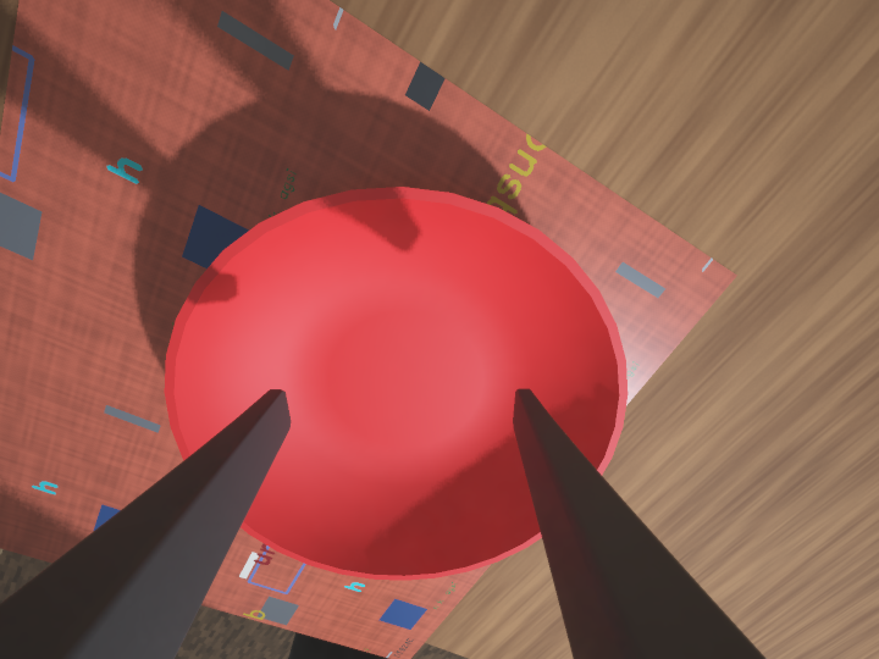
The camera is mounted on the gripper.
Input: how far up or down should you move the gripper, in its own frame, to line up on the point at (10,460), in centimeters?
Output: down by 6.3
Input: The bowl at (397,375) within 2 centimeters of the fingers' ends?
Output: no
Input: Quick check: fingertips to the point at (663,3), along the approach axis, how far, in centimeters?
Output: 6.4
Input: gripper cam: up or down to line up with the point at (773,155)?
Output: up
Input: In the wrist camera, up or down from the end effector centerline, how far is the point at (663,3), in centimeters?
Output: up by 10.7
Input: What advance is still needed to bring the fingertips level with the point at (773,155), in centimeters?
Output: 6.5
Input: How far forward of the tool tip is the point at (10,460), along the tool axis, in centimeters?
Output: 4.9
